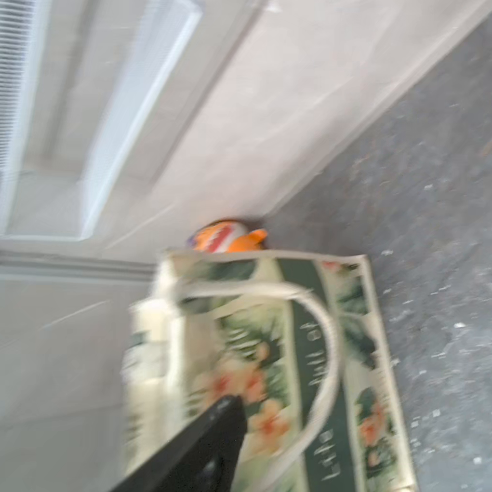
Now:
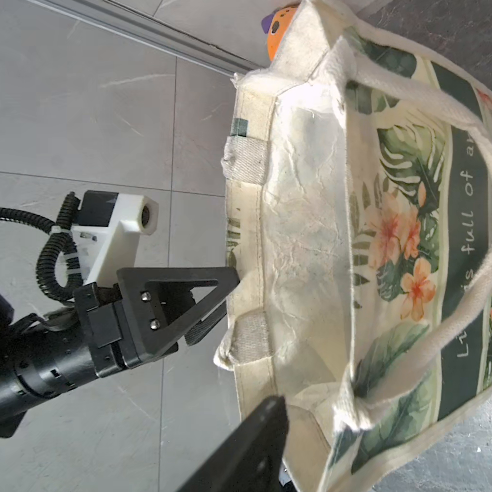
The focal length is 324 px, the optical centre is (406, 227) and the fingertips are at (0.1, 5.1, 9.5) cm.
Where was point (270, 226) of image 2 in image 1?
[171, 410]
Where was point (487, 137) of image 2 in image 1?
[312, 297]
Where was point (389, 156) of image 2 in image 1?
[229, 333]
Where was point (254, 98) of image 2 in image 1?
[148, 315]
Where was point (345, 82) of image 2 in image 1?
[180, 301]
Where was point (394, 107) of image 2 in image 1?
[236, 299]
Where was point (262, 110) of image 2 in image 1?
[158, 320]
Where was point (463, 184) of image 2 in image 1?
[305, 333]
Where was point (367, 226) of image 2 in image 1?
[199, 387]
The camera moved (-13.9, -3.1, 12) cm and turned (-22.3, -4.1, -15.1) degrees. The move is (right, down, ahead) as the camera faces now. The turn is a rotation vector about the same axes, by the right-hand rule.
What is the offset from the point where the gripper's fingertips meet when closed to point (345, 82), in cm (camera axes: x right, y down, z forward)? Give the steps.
Match in image 1: (180, 301)
Lens distortion: small
Corrected for the turn = (180, 301) rotated by (22.3, 4.1, 15.1) degrees = (214, 117)
Parallax in x = 214 - 345 = -131 px
Pixels from centre = 214 - 406 = -192 px
Depth = (focal length * move right - pixels from centre * move ahead) / parallax = (324 * (-13.9) - (-192) * 12) / (-131) = (-4503.6 - (-2304)) / (-131) = -2199.6 / (-131) = 16.8 cm
Right of the camera ~ -3.2 cm
Down from the camera ~ -7.0 cm
From the fingertips = (right, down, depth) - fingertips = (-3.2, -7.0, 16.8) - (0.1, 5.1, 9.5) = (-3.3, -12.1, 7.3) cm
Between the fingers? no
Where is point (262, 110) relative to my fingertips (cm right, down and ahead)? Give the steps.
Match in image 1: (158, 320)
Lens distortion: small
Corrected for the turn = (158, 320) rotated by (22.3, 4.1, 15.1) degrees = (193, 130)
Parallax in x = 193 - 262 = -69 px
Pixels from centre = 193 - 406 = -213 px
Depth = (focal length * move right - pixels from centre * move ahead) / parallax = (324 * (-13.9) - (-213) * 12) / (-69) = (-4503.6 - (-2556)) / (-69) = -1947.6 / (-69) = 28.2 cm
Right of the camera ~ -12.4 cm
Down from the camera ~ -9.5 cm
From the fingertips = (right, down, depth) - fingertips = (-12.4, -9.5, 28.2) - (0.1, 5.1, 9.5) = (-12.5, -14.6, 18.7) cm
Between the fingers? no
